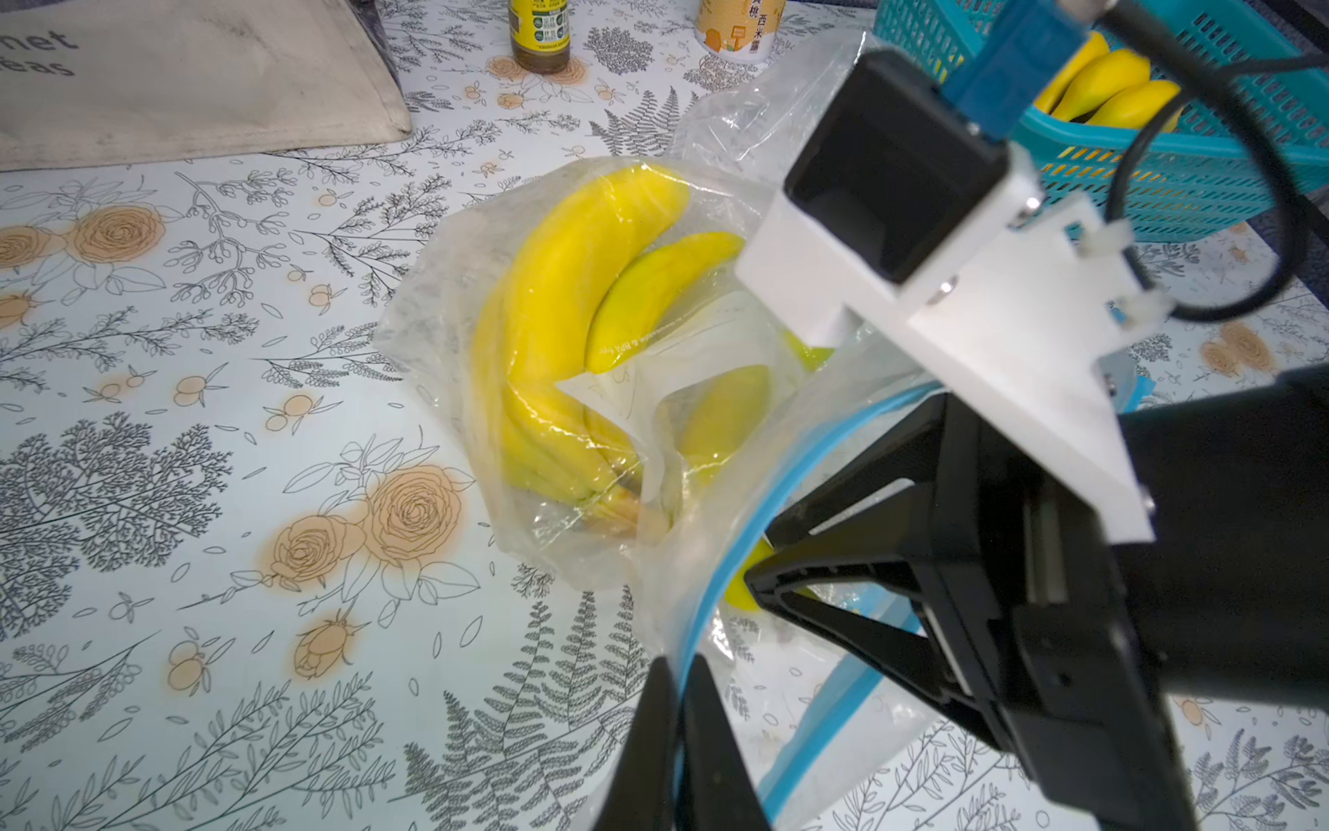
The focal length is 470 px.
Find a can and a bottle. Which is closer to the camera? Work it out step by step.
Can: at (738, 28), depth ≈ 39.8 cm
Bottle: at (538, 35), depth ≈ 34.0 cm
Comparison: 34.0 < 39.8
Closer to the camera: bottle
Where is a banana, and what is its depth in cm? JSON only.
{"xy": [561, 309], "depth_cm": 18.2}
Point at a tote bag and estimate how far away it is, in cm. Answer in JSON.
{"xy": [181, 87], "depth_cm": 24.6}
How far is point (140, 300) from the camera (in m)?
0.233
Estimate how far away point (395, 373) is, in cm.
24.1
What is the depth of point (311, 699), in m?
0.179
